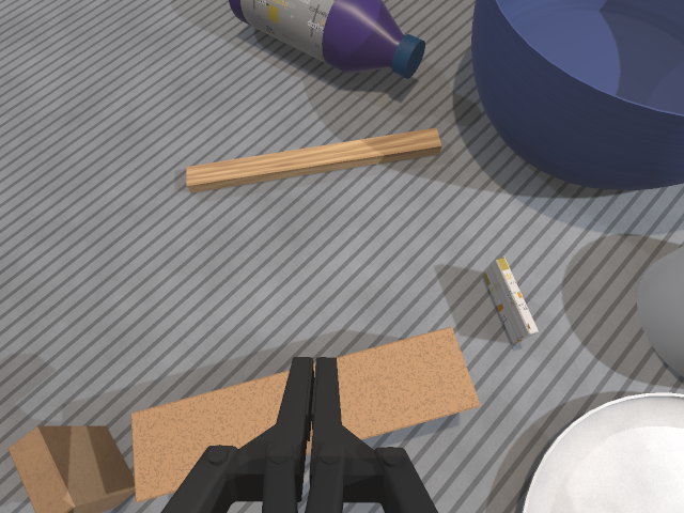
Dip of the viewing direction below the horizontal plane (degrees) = 68
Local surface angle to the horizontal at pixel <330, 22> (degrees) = 47
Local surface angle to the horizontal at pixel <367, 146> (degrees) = 0
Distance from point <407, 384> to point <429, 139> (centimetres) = 19.8
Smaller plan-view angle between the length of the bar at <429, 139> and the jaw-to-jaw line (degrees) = 9
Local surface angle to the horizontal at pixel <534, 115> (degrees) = 85
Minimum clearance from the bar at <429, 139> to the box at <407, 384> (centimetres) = 14.9
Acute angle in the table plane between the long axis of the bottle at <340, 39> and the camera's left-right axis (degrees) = 36
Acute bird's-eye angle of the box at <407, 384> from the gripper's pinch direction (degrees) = 15
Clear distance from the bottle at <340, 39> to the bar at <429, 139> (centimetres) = 4.5
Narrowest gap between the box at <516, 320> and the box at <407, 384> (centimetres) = 4.8
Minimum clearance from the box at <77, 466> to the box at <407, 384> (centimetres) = 2.4
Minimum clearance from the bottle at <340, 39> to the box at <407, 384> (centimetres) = 20.9
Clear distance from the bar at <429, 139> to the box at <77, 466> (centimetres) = 17.7
